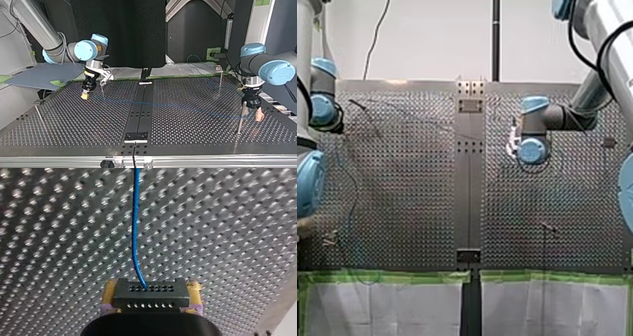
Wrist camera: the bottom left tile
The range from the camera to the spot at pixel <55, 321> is 370 mm.
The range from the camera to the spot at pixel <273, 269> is 342 mm.
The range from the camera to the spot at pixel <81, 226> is 244 mm.
